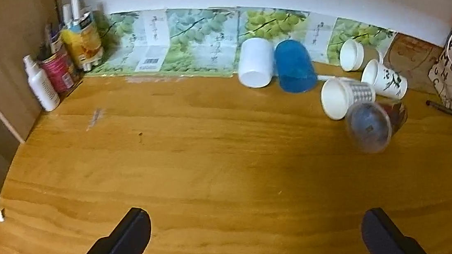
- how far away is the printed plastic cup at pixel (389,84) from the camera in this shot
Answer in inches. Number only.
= 17.7
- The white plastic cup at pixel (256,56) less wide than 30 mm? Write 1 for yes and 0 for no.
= 0
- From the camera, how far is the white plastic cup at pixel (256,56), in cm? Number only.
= 44.8
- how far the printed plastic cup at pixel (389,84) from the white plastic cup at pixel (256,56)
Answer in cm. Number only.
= 26.9
